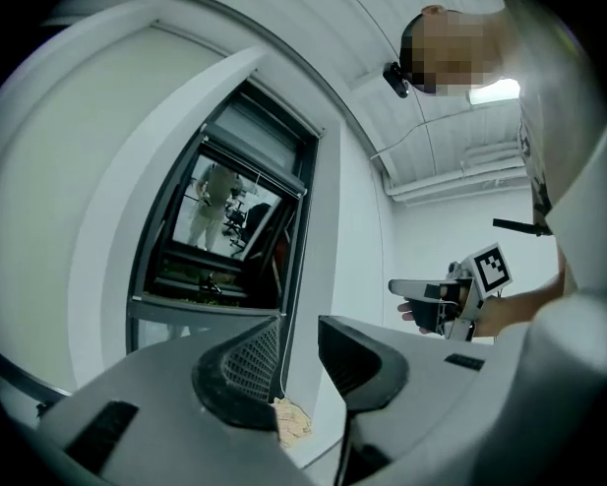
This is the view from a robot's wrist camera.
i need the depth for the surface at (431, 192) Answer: 4.9 ft.
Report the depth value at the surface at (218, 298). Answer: 2.9 ft.
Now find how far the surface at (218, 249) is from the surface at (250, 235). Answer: 1.0 ft.
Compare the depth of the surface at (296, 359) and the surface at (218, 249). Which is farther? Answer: The surface at (218, 249).
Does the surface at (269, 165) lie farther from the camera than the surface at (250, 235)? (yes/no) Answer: No.
